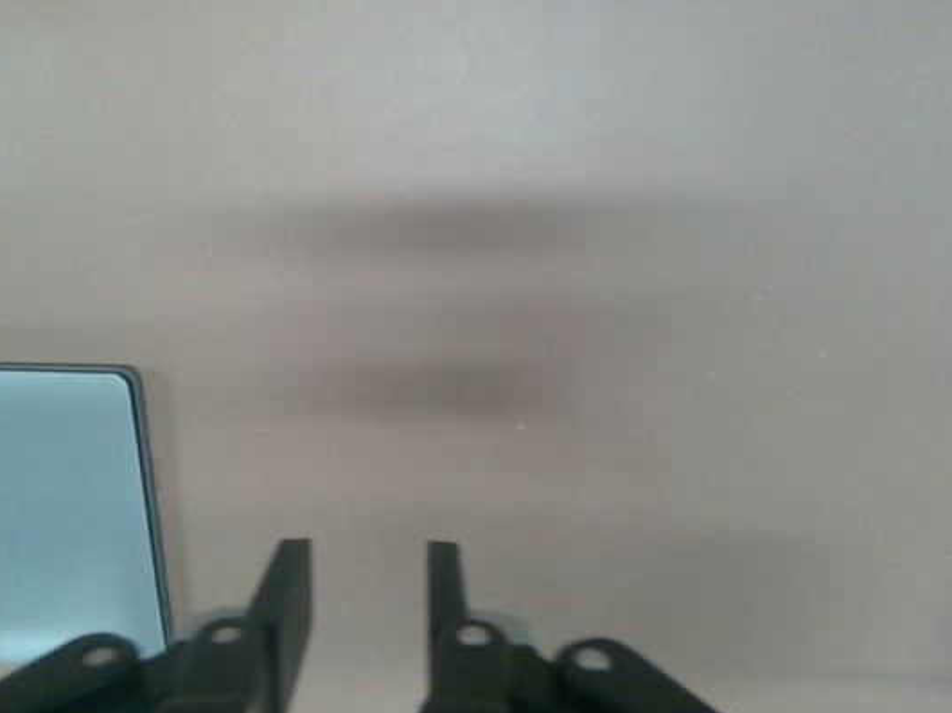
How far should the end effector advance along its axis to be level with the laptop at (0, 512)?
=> Approximately 10.6 inches.
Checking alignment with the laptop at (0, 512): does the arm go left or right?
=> Left.
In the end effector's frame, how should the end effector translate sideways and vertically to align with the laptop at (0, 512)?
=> Left by 10.0 inches, down by 3.5 inches.
